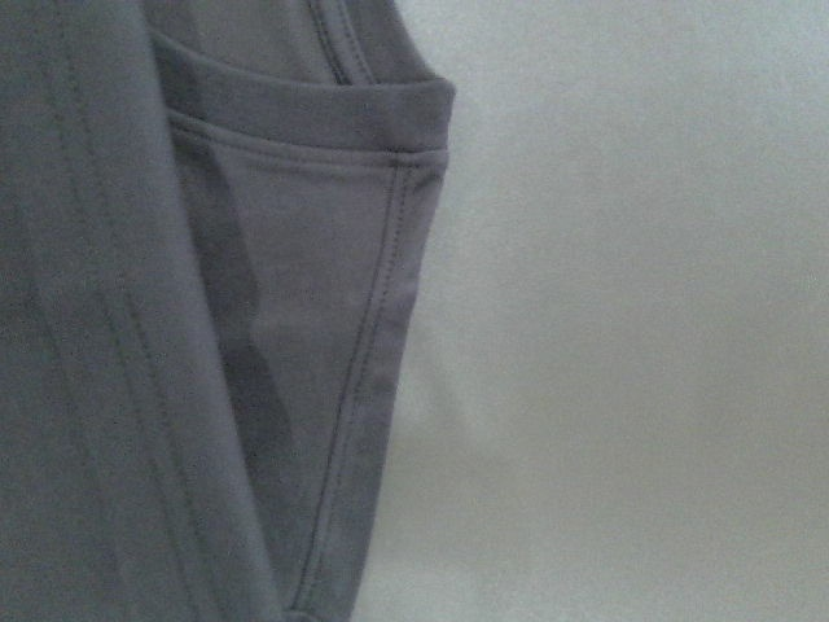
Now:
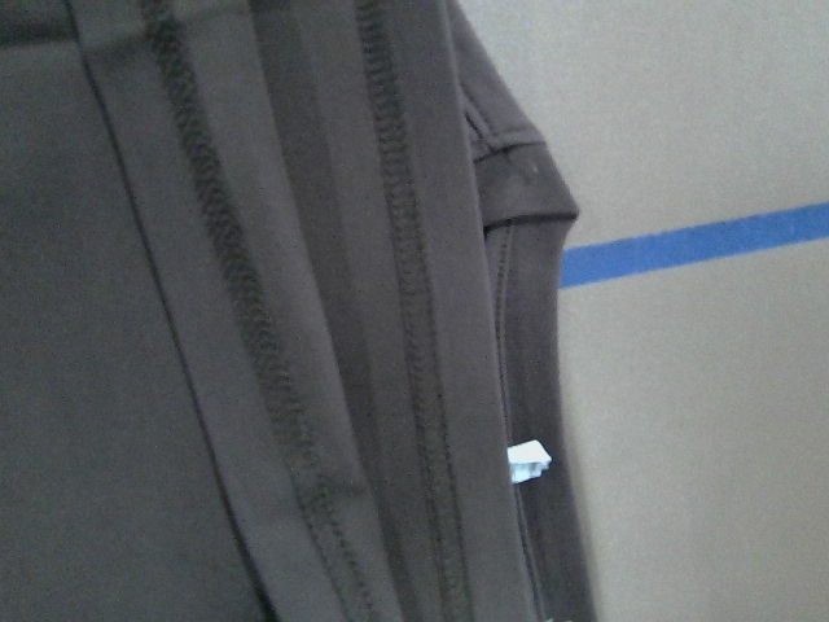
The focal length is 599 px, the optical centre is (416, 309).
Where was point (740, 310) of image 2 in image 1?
out of view
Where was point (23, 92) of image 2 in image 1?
out of view
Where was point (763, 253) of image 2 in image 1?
out of view
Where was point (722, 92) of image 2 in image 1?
out of view
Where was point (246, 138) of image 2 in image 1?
out of view
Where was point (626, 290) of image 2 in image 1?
out of view
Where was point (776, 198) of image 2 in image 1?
out of view
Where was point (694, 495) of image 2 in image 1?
out of view
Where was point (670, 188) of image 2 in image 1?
out of view
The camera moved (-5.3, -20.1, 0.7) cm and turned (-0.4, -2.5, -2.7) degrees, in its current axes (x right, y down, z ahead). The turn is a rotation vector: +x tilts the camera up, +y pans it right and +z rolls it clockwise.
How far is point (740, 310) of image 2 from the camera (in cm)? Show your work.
In image 1: out of view, so can't triangulate
Estimated depth ≈ 16.7 cm
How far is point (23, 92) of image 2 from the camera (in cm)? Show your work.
In image 1: out of view, so can't triangulate
Estimated depth ≈ 12.8 cm
